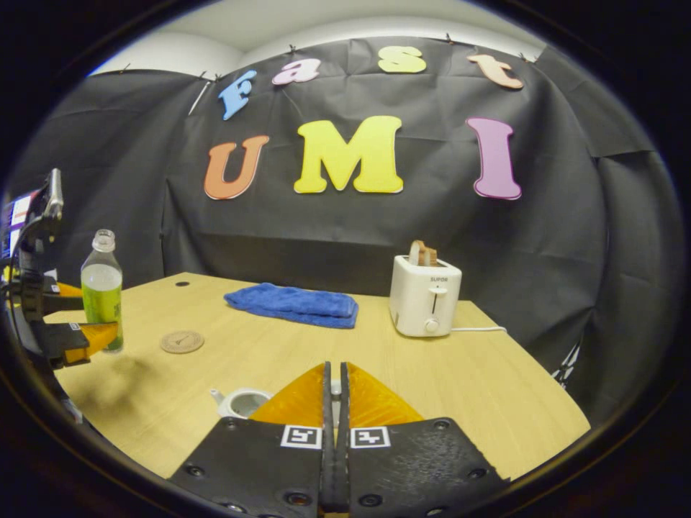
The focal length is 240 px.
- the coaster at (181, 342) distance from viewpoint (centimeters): 33.7
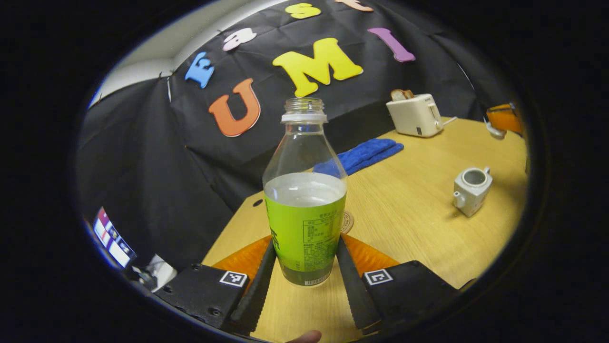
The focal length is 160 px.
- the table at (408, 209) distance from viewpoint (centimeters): 20.5
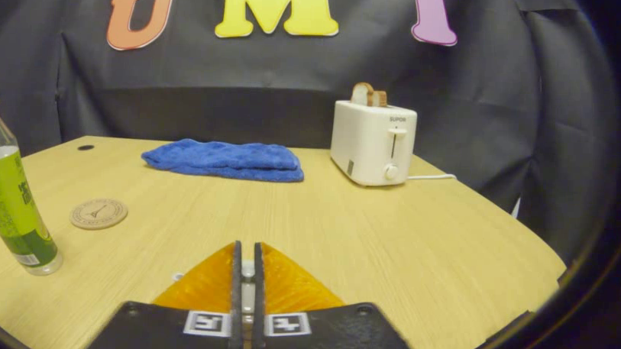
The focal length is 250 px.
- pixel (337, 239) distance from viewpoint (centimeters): 31.0
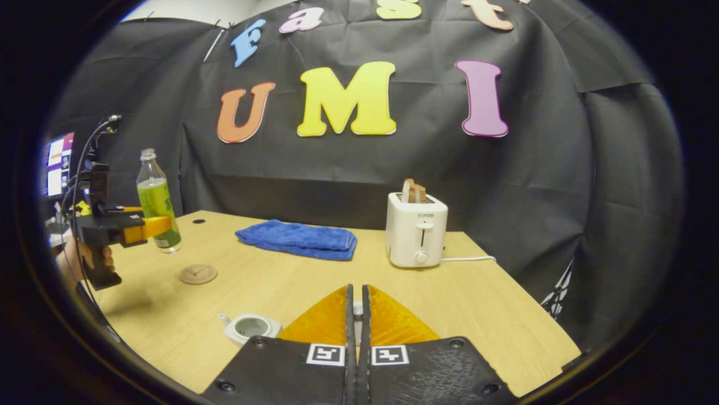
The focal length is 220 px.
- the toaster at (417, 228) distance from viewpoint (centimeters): 45.1
